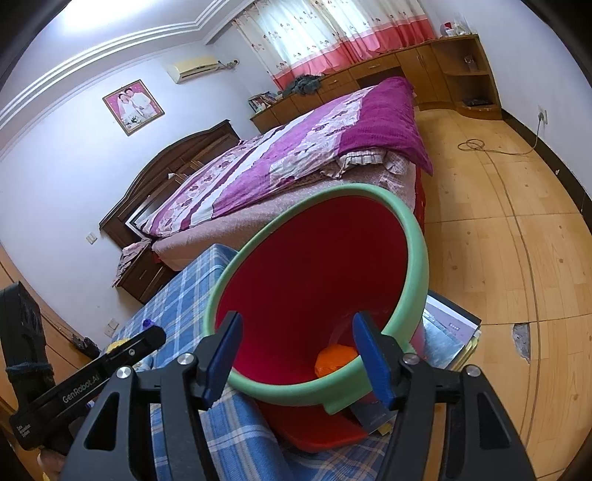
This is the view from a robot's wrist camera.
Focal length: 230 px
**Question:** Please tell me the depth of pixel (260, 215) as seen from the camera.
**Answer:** The camera is 30.7 inches from pixel (260, 215).

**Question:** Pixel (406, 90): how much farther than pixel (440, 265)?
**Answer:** Depth difference is 17.6 inches.

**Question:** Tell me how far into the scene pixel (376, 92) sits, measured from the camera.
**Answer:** That's 38.1 inches.

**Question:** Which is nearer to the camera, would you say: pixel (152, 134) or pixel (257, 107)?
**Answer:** Should be pixel (152, 134).

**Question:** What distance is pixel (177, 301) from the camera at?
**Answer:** 15.5 inches, roughly.

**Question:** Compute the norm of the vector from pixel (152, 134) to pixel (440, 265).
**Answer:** I'd say 110.4 inches.

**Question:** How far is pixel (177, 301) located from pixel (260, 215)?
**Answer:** Around 18.3 inches, point to point.

